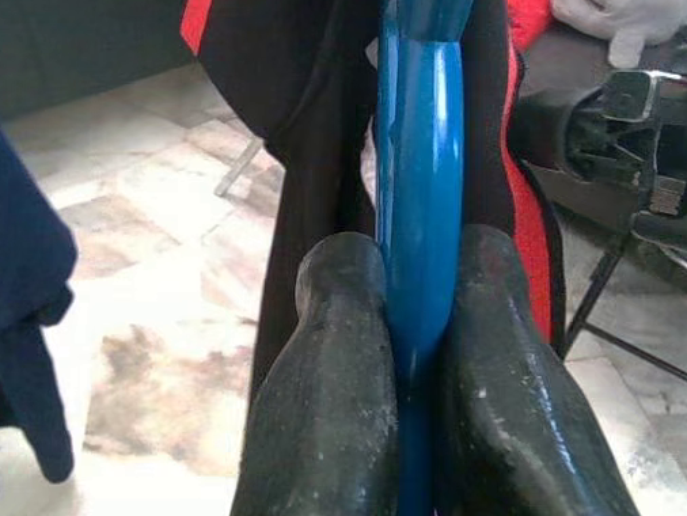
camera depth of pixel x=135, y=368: 94.3 centimetres
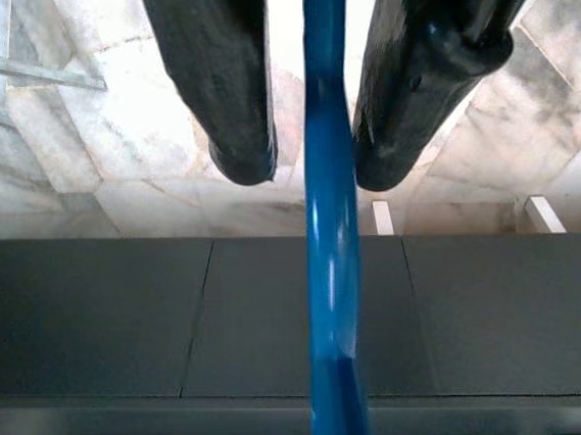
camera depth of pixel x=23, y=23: 77.8 centimetres
